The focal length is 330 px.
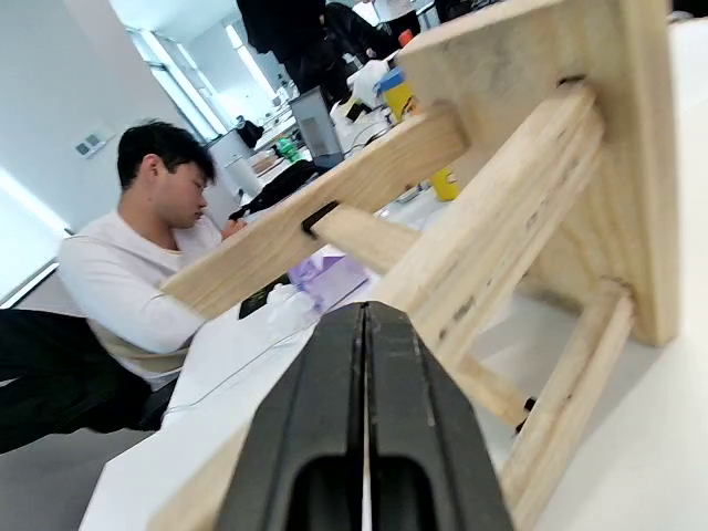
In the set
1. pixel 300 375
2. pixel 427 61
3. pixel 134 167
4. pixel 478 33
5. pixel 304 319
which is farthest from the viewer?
pixel 134 167

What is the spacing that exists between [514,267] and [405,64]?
18.4 cm

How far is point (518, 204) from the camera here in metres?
0.13

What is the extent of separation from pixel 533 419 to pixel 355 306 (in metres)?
0.17

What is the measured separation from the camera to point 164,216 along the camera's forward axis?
35.68 inches

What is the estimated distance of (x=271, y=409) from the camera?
60 mm

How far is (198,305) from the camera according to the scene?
21.3 cm

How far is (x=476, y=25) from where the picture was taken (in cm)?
17.6

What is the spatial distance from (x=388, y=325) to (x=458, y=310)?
4.4 cm

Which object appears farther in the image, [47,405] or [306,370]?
[47,405]

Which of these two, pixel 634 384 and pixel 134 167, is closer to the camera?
pixel 634 384

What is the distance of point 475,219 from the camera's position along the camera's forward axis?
11.5 cm

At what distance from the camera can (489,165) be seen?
5.47 inches

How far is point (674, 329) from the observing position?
234mm

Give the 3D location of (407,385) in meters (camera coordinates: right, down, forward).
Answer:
(0.008, 0.017, 0.061)

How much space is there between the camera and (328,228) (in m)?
0.20

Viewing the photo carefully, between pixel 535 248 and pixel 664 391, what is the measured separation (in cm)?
17.1

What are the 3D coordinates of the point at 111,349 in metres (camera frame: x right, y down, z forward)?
(-0.613, 0.144, 0.822)

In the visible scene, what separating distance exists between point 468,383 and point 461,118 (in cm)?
18.8

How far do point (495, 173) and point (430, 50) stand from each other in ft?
0.43

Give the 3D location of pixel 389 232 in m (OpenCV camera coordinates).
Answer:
(0.014, -0.029, 0.168)

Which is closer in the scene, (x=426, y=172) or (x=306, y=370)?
(x=306, y=370)

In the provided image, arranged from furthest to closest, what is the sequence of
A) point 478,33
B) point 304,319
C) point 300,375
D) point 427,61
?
point 304,319
point 427,61
point 478,33
point 300,375
